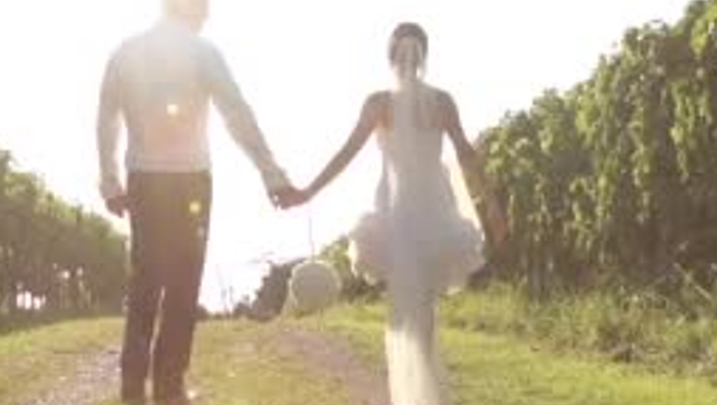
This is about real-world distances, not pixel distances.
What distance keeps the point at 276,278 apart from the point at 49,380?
3.68 metres

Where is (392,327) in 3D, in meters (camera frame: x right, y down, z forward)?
(0.22, 0.83, 8.33)

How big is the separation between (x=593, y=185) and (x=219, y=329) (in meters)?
8.26

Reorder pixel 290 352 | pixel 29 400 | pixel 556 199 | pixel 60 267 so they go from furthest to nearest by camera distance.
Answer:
pixel 60 267
pixel 556 199
pixel 290 352
pixel 29 400

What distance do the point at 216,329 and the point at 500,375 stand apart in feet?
44.9

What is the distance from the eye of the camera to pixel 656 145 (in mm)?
20973

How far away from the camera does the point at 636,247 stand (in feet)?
79.8

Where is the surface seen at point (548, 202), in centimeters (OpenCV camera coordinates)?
(443, 3, 3035)

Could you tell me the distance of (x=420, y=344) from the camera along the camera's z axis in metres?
8.06

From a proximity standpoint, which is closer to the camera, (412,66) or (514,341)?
(412,66)

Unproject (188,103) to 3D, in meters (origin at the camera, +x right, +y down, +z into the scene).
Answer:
(-1.06, -0.62, 7.77)

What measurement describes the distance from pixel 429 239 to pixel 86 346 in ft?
42.4

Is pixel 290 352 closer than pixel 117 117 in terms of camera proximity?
No

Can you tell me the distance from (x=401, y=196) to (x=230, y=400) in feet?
9.44

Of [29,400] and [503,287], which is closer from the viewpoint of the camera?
[29,400]

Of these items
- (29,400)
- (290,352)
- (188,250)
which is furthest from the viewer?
(290,352)

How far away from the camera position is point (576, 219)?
88.9ft

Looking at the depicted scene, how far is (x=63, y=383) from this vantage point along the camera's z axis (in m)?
13.2

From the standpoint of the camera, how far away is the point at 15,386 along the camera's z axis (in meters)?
12.4

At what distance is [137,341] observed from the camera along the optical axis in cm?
806

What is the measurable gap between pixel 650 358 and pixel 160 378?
8.68 m

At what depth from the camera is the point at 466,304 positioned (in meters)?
28.6

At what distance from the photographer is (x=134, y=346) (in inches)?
318
